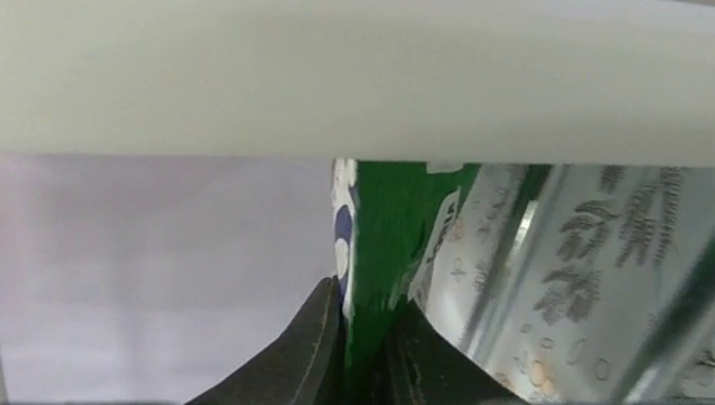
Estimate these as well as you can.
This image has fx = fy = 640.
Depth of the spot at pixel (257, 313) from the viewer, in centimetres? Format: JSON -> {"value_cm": 44.1}
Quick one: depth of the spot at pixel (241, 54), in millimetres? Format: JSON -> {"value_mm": 63}
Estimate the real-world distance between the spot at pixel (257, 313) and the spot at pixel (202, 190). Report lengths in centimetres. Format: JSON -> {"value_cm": 11.5}
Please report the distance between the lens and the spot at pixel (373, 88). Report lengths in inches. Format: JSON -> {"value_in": 2.7}
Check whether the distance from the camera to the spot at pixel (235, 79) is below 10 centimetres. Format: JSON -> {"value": true}
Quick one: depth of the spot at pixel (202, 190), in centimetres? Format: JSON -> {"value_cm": 36.5}
